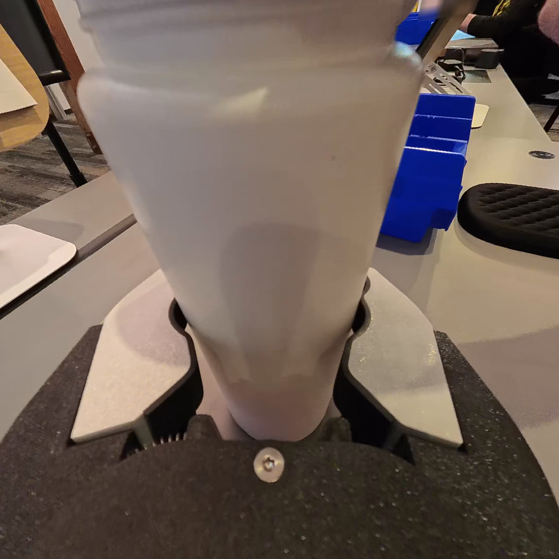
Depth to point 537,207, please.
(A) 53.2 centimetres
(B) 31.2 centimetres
B
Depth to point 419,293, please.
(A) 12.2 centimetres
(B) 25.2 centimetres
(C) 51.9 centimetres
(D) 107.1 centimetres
B
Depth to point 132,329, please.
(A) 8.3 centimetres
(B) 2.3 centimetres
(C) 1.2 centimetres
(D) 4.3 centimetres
A
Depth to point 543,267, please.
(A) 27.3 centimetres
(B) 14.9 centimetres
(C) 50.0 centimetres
A
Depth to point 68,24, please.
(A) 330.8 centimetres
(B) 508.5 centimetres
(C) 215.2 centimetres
A
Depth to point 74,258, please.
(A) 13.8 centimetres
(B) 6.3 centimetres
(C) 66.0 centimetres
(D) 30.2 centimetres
D
